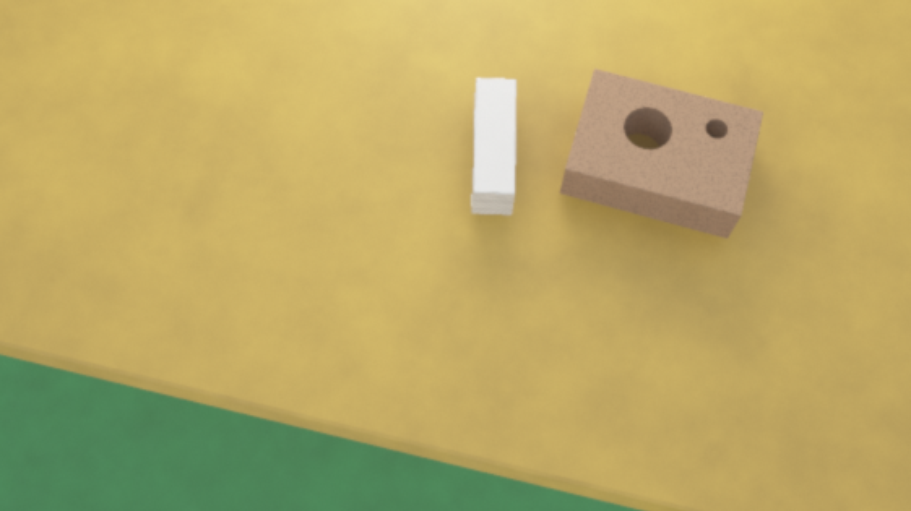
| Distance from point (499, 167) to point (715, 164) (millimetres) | 132 |
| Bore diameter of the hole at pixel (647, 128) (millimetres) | 30 |
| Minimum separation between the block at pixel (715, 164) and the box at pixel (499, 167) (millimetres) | 30 |
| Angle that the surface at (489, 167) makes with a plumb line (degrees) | 90 |
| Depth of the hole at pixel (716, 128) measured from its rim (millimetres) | 19 |
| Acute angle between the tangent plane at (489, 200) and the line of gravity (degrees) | 1 |
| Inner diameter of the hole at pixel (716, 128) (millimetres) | 14 |
